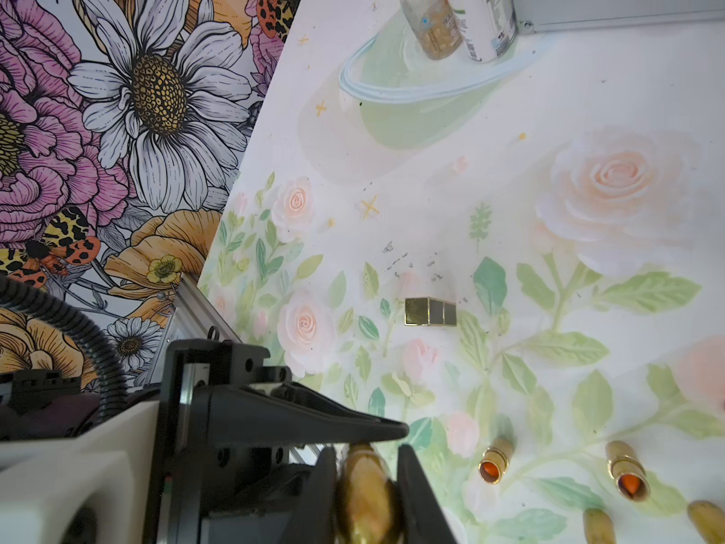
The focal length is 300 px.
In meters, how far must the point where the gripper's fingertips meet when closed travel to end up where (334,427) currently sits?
0.035

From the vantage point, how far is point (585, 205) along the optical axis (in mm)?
265

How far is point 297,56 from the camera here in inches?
20.66

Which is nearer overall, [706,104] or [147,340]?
[706,104]

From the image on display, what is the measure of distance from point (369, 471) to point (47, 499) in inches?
2.76

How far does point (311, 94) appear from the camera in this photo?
0.493 metres

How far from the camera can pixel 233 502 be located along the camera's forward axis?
0.403 ft

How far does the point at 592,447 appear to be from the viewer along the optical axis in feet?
0.783

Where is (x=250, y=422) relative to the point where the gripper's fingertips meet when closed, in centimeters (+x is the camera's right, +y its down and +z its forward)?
(-4.7, 0.3, 2.9)

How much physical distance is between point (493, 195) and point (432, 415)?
22.1cm

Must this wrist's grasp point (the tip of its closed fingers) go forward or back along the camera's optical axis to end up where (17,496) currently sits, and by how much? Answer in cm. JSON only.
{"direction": "back", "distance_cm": 3.4}

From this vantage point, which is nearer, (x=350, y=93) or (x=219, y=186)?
(x=350, y=93)

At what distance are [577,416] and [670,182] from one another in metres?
0.188

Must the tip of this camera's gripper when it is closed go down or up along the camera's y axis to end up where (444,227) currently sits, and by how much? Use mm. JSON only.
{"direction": "up", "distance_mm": 99}

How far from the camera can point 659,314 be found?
8.98 inches

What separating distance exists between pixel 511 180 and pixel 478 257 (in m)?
0.077

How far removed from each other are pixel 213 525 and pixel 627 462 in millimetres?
250

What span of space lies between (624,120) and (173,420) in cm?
37.2

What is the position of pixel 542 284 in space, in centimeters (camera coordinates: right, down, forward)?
(16.4, 1.1, 27.4)

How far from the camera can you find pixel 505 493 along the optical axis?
0.876 feet

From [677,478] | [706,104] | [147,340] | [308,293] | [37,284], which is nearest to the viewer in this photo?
[677,478]

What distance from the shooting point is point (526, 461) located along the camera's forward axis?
262 millimetres

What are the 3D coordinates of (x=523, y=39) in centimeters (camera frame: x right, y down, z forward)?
(16.4, -22.0, 31.6)

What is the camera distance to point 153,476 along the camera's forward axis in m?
0.119

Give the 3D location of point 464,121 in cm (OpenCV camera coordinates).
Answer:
(11.2, -15.3, 33.9)

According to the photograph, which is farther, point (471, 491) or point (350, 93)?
point (350, 93)

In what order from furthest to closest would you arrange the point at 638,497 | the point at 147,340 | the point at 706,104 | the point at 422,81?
the point at 147,340, the point at 422,81, the point at 706,104, the point at 638,497
